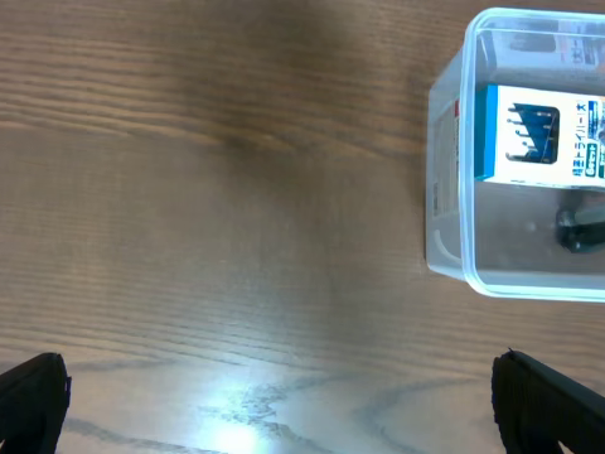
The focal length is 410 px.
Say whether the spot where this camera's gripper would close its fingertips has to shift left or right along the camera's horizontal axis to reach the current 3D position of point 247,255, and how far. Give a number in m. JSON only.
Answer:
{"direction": "left", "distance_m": 0.042}

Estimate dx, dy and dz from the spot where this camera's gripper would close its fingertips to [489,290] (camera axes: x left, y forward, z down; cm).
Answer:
(-11.8, 15.7, 0.5)

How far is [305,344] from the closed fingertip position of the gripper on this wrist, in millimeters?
249

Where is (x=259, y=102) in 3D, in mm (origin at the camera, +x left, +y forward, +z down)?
(37, 348, -106)

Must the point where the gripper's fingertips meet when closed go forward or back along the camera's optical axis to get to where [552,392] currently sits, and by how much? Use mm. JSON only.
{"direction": "back", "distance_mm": 21}

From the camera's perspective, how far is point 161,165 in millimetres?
337

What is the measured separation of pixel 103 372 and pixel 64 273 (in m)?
0.086

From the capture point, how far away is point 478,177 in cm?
34.5

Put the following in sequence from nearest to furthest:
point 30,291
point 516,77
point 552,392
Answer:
point 552,392 → point 30,291 → point 516,77

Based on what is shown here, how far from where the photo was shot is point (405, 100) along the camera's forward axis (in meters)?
0.359

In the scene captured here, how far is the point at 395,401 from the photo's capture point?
33.9cm

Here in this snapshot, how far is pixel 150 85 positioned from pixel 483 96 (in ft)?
0.911

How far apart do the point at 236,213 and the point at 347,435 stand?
203mm

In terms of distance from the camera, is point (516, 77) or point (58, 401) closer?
point (58, 401)

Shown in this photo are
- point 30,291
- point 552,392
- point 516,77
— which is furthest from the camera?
point 516,77

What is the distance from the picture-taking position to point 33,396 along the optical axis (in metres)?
0.075

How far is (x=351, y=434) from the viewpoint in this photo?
334mm

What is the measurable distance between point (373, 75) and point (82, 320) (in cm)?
31.9

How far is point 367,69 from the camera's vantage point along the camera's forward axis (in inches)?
14.12

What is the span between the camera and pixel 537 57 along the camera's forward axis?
0.332 m

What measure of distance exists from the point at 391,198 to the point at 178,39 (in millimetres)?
227

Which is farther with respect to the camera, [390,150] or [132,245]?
[390,150]

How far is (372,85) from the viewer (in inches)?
14.09

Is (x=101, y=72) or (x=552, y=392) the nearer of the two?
(x=552, y=392)

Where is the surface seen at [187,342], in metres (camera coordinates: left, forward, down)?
(0.094, 0.328, 0.093)

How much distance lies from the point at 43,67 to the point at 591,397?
40.9 centimetres

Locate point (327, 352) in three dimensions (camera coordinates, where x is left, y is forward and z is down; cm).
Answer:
(-2.0, 33.7, 10.3)
